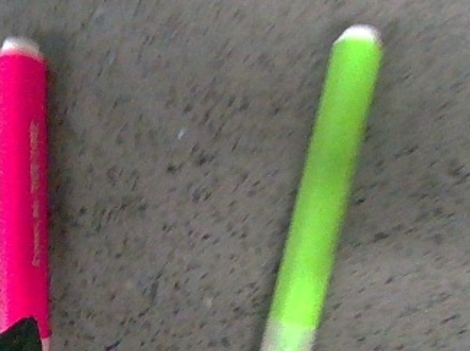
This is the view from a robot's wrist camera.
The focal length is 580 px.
The approach depth from the fingertips to the pink pen is about 10.7 centimeters.
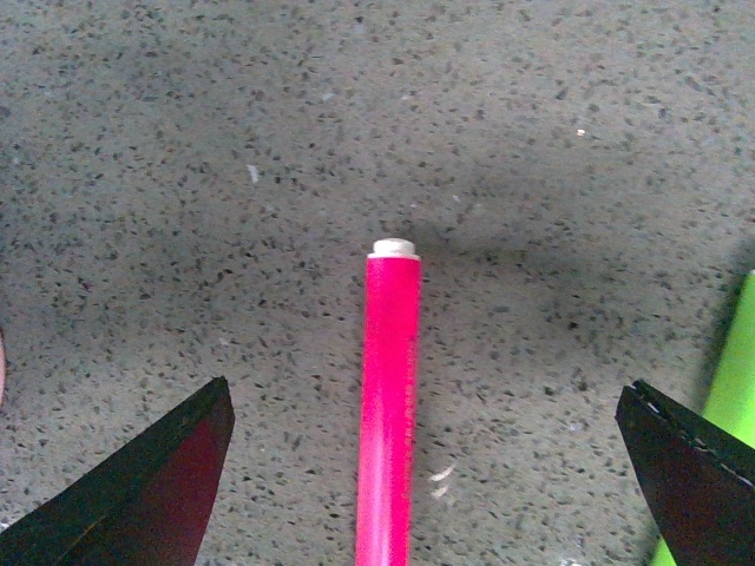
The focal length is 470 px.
The approach depth from the fingertips to the pink pen at pixel column 394, row 268 is about 4.1 centimeters.
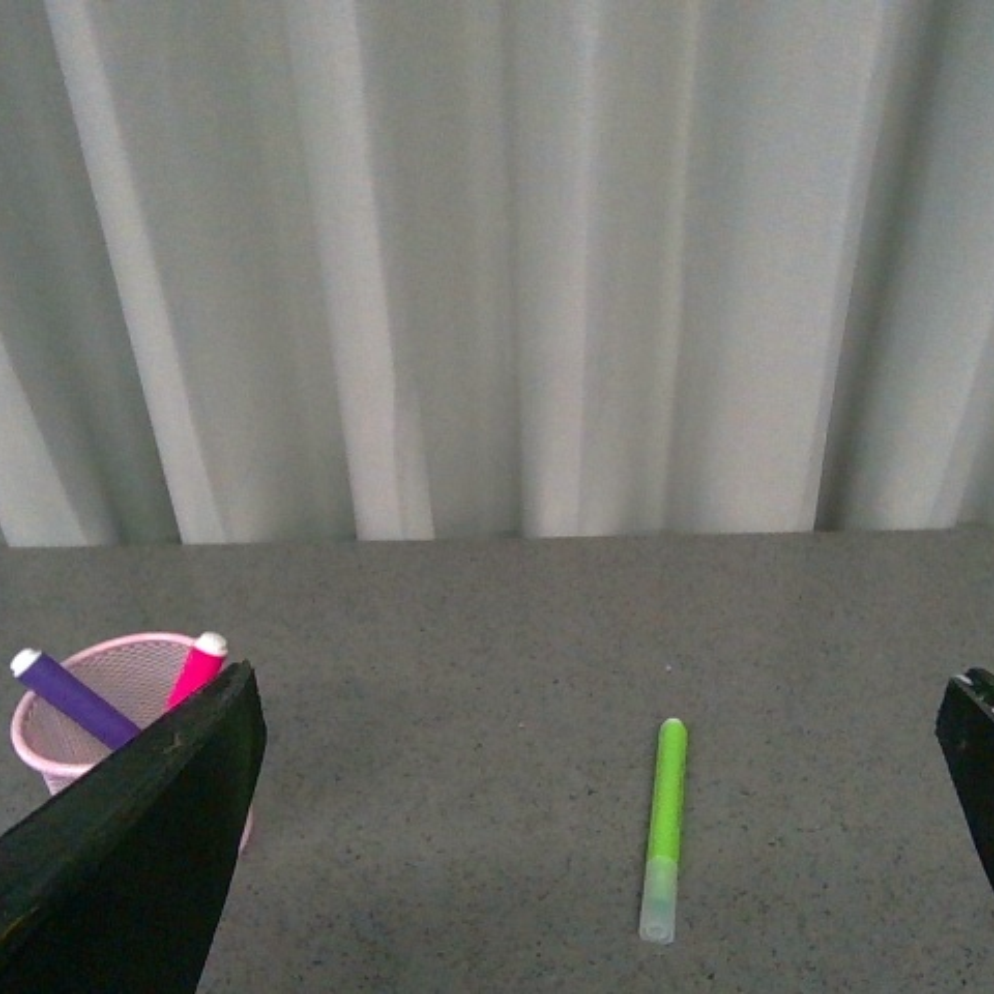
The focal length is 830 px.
The approach depth from the fingertips to the purple pen at pixel column 34, row 667 is about 20.1 centimeters.
